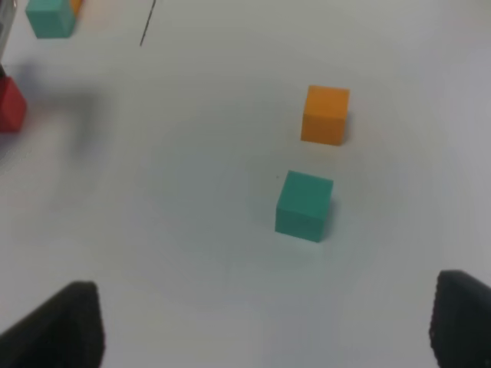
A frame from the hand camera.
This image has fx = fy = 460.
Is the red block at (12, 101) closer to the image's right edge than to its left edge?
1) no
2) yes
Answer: 1
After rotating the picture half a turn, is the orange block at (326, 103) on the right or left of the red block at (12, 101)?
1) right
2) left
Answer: 2
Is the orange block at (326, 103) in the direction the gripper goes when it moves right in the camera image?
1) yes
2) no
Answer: 1
